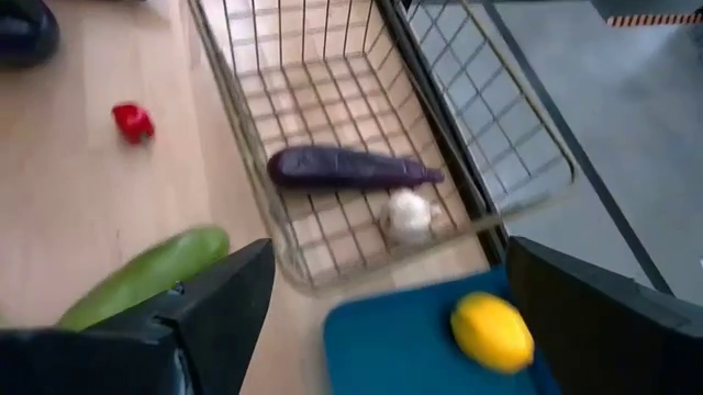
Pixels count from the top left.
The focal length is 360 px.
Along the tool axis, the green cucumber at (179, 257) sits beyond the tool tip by 5.2 inches.
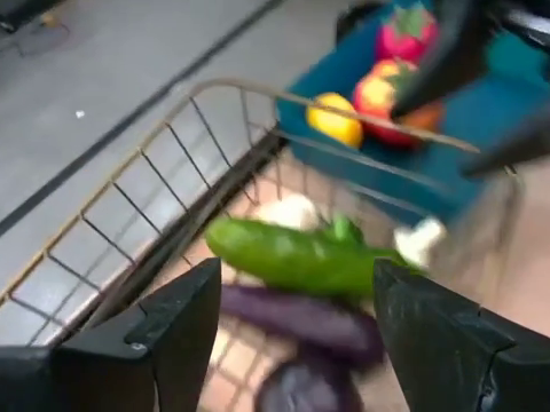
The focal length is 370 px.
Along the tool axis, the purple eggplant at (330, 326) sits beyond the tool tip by 4.2 inches.
